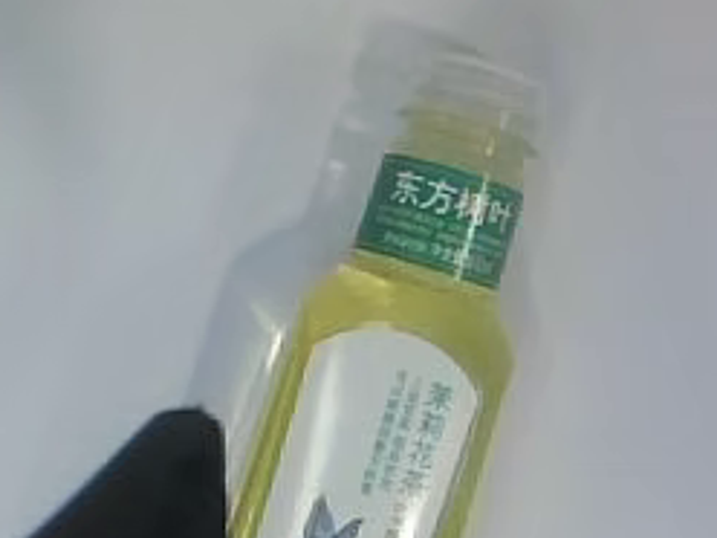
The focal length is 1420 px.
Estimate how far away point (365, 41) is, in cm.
42.2
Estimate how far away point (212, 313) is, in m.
0.409
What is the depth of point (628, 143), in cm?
42.6
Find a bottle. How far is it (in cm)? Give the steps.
Position in the image: (365, 464)
Endpoints: (261, 423), (474, 487)
Size in the image = sqrt((474 - 261)**2 + (487 - 423)**2) = 222 px
Actual size ~ 5.6 cm
Distance = focal length * actual size / size in the image = 1420 * 5.6 / 222 = 35.8 cm
